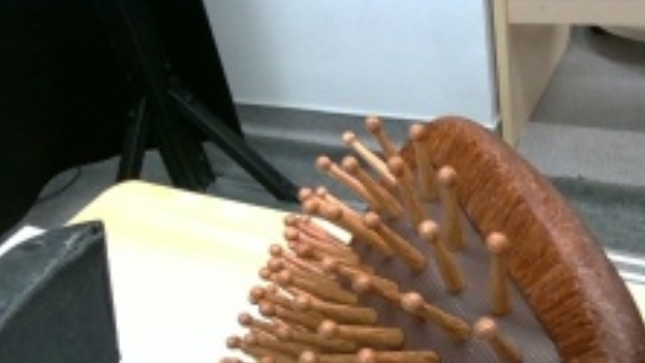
### How much farther from the viewer is pixel (175, 74) than pixel (460, 341) (m)? Just the number.
1.43

### Pixel (306, 30) vs pixel (591, 193), which is nearer the lens?
pixel (591, 193)

### How much distance separates the camera from pixel (132, 164) (m)? Just the number.
1.49

### What distance separates pixel (390, 50) from pixel (175, 74) (m)? Just the number.
0.51

### Check whether the distance from the camera to pixel (573, 143) exceeds 1.2 m. Answer yes or no.
Yes

### Check whether the distance from the camera to pixel (390, 50) is below 0.6 m. Answer yes or no.
No

### How far would I have to move to get from pixel (132, 164) to pixel (460, 341) in a straight line (m)? Just the number.
1.47

